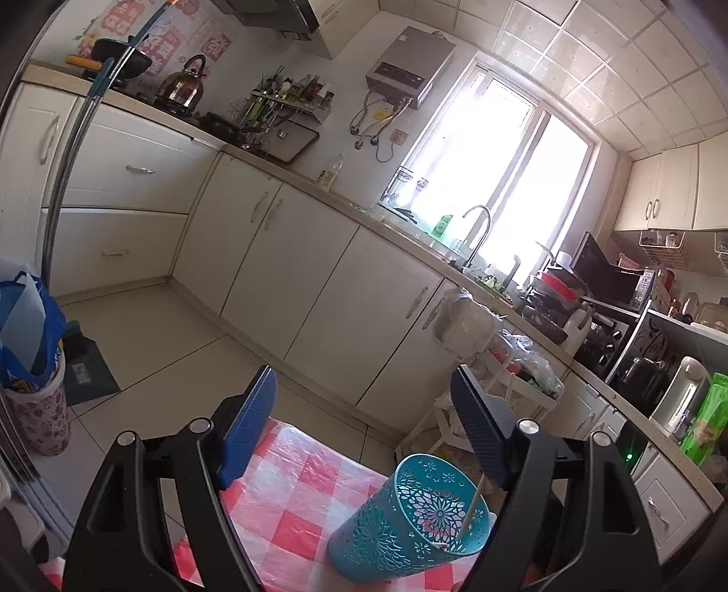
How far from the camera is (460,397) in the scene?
0.350 ft

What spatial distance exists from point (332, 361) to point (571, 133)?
2.208 m

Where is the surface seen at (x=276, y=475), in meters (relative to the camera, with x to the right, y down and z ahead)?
(-0.115, 0.241, 0.308)

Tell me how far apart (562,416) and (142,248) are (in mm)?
1912

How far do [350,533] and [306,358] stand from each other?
972mm

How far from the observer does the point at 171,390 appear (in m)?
0.743

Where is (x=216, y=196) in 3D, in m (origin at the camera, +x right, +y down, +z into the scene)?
(-0.660, -0.453, 1.092)

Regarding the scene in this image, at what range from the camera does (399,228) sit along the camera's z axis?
5.059 ft

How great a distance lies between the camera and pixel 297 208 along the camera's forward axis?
1.057m

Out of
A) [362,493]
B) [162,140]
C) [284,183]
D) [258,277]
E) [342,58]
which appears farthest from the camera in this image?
[342,58]

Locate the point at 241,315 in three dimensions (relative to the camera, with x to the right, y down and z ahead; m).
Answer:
(-0.540, 0.088, 1.179)

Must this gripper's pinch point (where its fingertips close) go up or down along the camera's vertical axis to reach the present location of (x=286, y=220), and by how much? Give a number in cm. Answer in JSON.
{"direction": "up", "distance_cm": 33.9}

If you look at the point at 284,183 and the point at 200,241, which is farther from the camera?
the point at 200,241

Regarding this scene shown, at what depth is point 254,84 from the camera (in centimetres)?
131.9

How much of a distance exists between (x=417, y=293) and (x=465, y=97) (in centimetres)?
147.6

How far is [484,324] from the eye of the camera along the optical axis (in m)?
0.878

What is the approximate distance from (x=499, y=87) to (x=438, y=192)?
1.023 meters

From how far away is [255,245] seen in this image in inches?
43.58

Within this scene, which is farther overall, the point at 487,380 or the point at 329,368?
the point at 329,368

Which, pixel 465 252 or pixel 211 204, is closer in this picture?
pixel 211 204

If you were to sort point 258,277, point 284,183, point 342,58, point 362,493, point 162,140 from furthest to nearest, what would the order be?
point 342,58, point 258,277, point 284,183, point 162,140, point 362,493

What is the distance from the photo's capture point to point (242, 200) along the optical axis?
1.079m

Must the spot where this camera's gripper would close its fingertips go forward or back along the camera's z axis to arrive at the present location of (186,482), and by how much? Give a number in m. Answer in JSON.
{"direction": "back", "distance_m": 0.082}

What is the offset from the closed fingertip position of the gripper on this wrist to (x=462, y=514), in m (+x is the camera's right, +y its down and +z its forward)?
(0.118, 0.221, 0.107)

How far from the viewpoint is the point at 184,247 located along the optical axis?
1162 mm

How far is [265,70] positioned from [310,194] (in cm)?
117.5

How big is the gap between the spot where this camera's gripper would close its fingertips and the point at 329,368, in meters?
1.072
